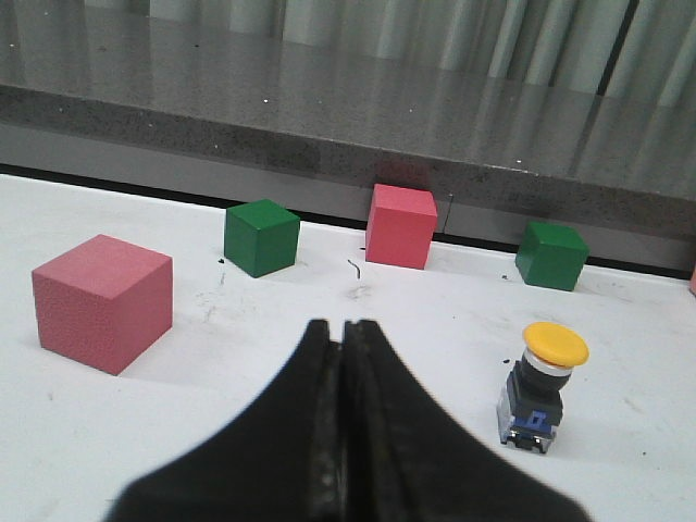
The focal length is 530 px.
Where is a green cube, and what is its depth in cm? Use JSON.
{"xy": [262, 233], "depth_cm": 44.8}
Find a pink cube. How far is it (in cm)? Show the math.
Position in the image: (102, 296)
Opposite edges: (33, 279), (171, 325)
Span in pixels = sqrt((171 - 33)^2 + (325 - 279)^2) = 145 px
True span ≈ 9.4 cm
Depth = focal length * true span / span in pixels = 530 * 9.4 / 145 = 34.4 cm
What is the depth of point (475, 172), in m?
0.547
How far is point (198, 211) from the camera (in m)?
0.559
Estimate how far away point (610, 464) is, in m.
0.339
